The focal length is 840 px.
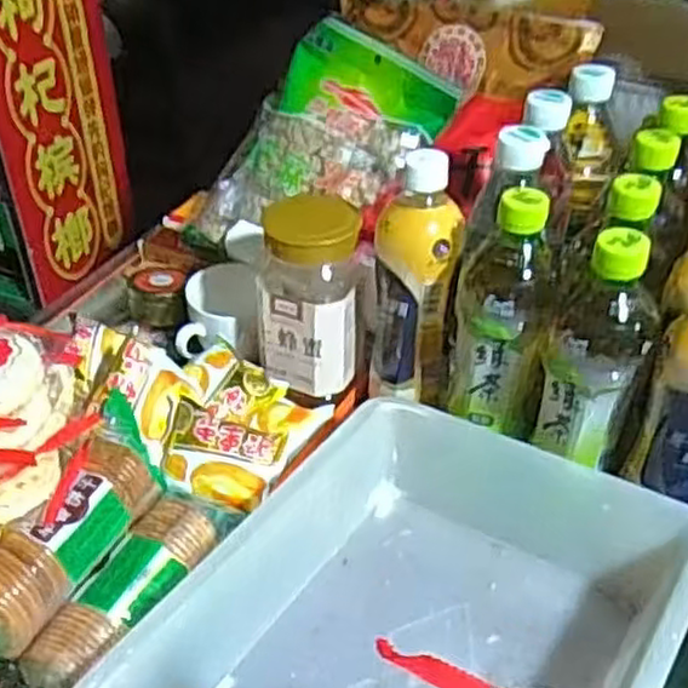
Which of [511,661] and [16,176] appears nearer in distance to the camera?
[511,661]

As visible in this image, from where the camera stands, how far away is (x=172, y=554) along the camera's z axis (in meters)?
0.51

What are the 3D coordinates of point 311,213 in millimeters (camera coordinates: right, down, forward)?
(-25, -95, 654)

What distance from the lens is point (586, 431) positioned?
568 mm

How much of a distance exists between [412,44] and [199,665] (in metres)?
0.58

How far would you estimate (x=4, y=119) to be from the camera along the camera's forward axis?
59.75 inches

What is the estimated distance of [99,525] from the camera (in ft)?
1.65

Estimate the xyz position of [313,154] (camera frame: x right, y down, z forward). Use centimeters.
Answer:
(-3.0, -17.0, 80.8)

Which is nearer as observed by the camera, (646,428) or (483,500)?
(646,428)

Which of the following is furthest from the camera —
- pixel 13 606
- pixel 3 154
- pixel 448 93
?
pixel 3 154

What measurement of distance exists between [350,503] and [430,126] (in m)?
0.37

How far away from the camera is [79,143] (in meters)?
1.69

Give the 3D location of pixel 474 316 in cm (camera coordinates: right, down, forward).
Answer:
(8.8, -1.6, 58.7)

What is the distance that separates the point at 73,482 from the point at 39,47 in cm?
128.8

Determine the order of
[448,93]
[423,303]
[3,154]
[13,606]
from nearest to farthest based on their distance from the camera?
[13,606] → [423,303] → [448,93] → [3,154]

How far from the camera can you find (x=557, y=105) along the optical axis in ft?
2.14

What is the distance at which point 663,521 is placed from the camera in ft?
1.75

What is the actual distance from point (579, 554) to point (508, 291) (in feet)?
0.60

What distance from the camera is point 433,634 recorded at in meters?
0.52

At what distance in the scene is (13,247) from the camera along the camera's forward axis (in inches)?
64.44

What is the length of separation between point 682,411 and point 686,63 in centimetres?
37.7

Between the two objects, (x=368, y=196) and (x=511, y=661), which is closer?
(x=511, y=661)

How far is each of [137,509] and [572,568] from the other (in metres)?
0.29
